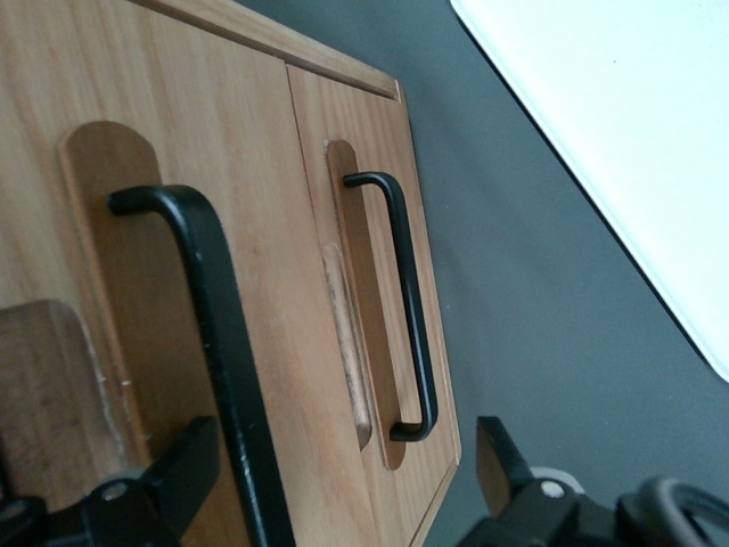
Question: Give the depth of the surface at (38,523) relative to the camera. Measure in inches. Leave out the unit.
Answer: 3.6

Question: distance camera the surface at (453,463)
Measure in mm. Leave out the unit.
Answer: 398

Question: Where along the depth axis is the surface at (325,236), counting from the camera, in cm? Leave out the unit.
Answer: 24.1

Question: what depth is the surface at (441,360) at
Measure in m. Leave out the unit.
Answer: 0.388

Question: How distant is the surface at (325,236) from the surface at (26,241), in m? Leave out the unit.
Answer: 0.144

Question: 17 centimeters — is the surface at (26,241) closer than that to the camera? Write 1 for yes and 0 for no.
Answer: 1

